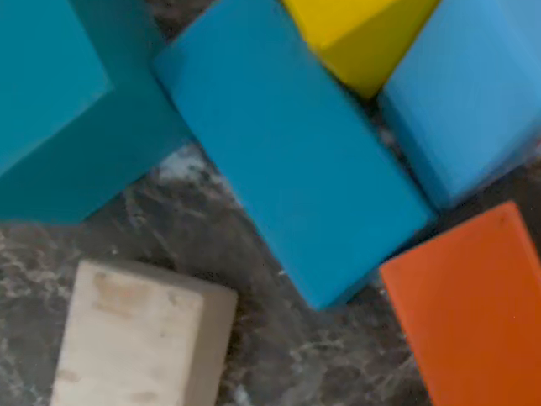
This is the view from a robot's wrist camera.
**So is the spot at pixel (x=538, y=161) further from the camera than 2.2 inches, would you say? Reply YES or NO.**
YES.

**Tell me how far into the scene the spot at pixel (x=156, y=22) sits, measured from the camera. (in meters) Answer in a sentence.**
The spot at pixel (x=156, y=22) is at a depth of 0.151 meters.

